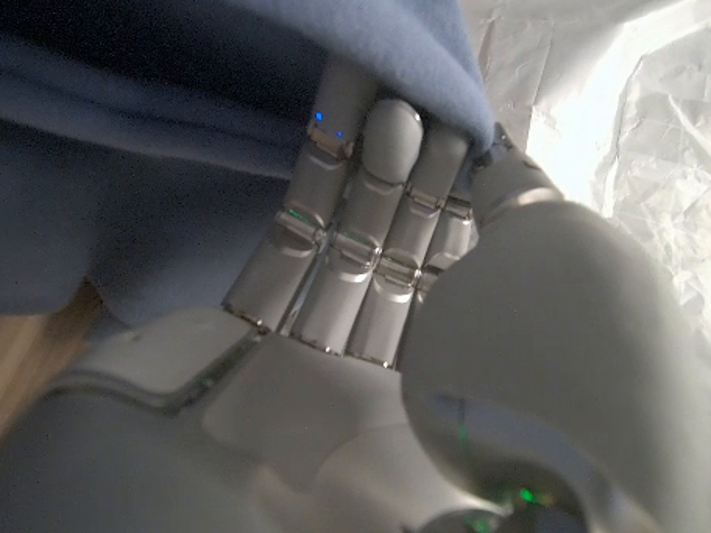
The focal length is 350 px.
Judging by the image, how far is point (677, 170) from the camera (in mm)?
576

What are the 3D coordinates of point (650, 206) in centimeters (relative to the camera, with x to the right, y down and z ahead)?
(52.6, -9.9, 56.8)

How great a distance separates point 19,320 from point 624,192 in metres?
0.784

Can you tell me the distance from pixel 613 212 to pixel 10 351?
0.755m

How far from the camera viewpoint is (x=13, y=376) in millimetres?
238

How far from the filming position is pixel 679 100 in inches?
24.26

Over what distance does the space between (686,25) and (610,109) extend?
276mm

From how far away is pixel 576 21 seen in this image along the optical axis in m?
0.646

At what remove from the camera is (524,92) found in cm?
60.0

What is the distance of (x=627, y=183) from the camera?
0.582m

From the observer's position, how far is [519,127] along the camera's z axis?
0.578 meters

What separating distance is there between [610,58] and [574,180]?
251 millimetres

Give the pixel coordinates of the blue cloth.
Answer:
(119, 109)

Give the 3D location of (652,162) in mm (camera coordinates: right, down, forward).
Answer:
(541, -175, 584)

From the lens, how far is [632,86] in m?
0.631
